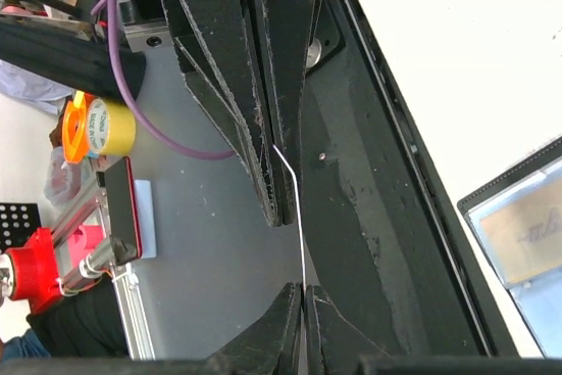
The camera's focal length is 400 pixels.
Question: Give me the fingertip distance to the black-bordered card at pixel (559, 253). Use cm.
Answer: 21.6 cm

